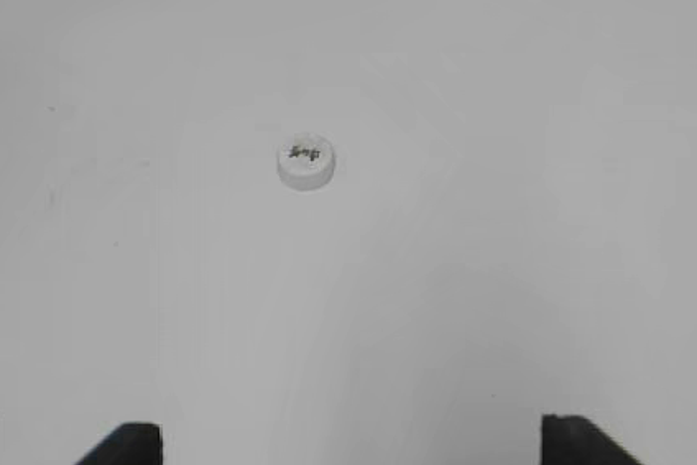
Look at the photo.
What gripper opening do I need for the small white cap? A rough figure will do.
3 centimeters
